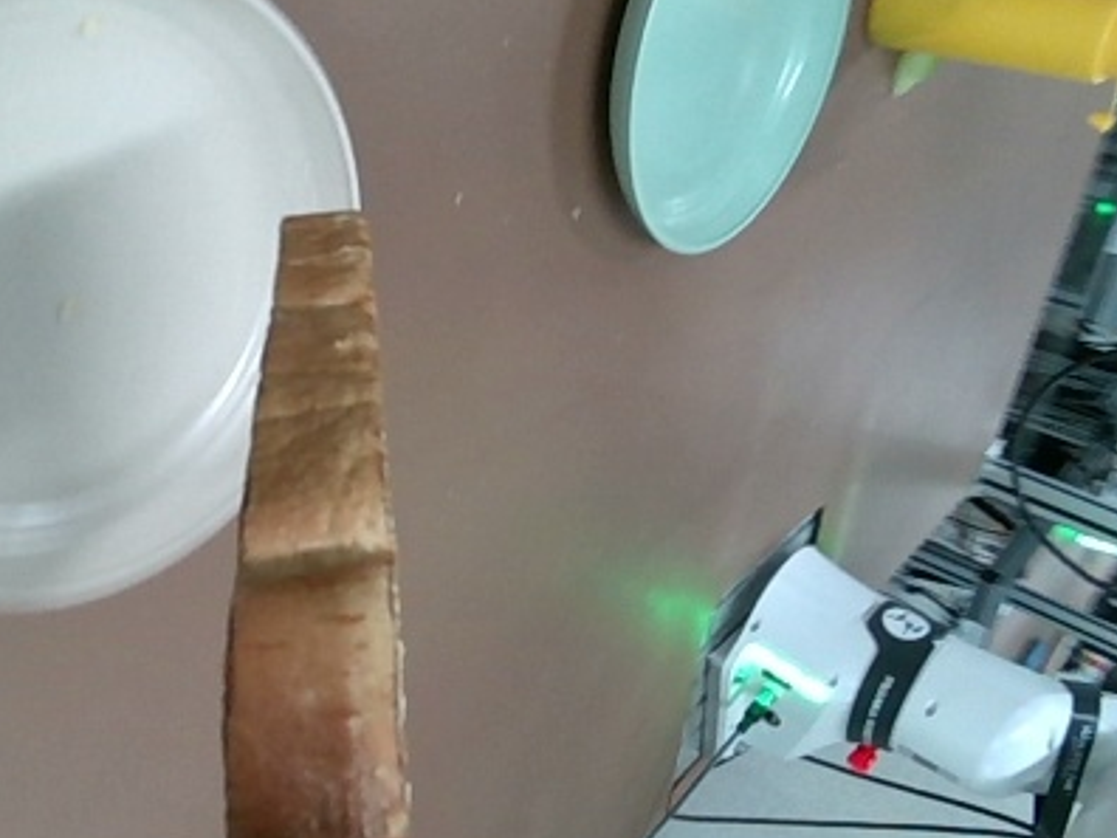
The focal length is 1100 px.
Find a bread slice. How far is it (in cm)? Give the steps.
Location: (317, 757)
Opposite edges: (232, 608), (396, 608)
Span in the image = 396 − 232 = 164 px
Actual span ≈ 1.8 cm
Distance from the camera = focal length × actual span / span in the image = 1100 × 1.8 / 164 = 12.1 cm
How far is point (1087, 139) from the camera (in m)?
1.241
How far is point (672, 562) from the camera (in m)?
0.805
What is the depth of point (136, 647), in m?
0.429
